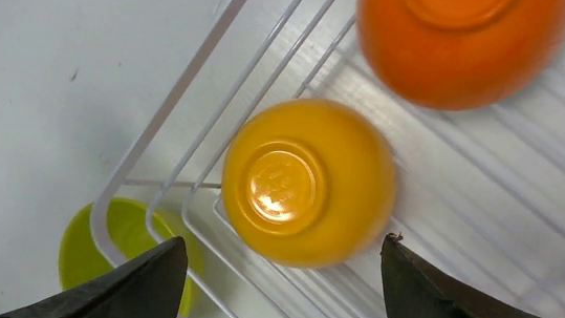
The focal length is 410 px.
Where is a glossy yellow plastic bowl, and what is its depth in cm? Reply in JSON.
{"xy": [310, 181], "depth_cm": 21.3}
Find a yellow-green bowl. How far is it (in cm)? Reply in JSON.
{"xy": [82, 262], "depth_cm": 31.6}
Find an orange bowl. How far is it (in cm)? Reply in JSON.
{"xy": [461, 25], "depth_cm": 18.8}
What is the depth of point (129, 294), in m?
0.102
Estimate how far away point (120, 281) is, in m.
0.102
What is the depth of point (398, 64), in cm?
22.0
